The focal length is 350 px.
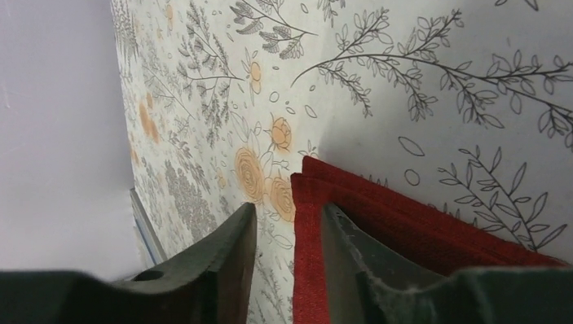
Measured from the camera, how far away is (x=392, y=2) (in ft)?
0.373

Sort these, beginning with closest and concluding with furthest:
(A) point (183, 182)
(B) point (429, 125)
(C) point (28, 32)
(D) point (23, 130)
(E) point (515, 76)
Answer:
1. (E) point (515, 76)
2. (B) point (429, 125)
3. (A) point (183, 182)
4. (C) point (28, 32)
5. (D) point (23, 130)

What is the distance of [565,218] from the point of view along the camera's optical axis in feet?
0.285

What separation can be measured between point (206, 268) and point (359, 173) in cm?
8.5

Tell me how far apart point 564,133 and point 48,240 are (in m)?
0.807

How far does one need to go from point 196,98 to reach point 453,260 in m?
0.227

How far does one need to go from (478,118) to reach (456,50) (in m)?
0.020

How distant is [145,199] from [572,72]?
0.604 meters

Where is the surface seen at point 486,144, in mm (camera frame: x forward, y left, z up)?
(99, -57, 5)

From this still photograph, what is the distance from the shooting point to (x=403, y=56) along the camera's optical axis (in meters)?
0.115

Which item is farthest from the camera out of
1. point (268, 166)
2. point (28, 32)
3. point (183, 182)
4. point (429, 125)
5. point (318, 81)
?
point (28, 32)

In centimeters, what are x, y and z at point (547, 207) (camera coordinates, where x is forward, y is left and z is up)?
(9.0, -6.8, -1.2)

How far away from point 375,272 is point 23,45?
0.577m

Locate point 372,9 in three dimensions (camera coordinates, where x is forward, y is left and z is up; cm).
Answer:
(12.1, -3.0, 5.3)

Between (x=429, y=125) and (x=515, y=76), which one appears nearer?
(x=515, y=76)

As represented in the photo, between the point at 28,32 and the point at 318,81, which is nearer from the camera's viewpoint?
the point at 318,81

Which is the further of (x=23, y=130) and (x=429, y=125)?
(x=23, y=130)

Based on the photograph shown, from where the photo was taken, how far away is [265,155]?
209 mm

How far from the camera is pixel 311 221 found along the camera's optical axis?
0.162 metres

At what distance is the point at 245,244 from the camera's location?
12.2 cm

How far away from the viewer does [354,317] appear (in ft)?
0.266

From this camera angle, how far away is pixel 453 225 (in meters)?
0.110

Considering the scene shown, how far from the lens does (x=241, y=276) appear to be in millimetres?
114
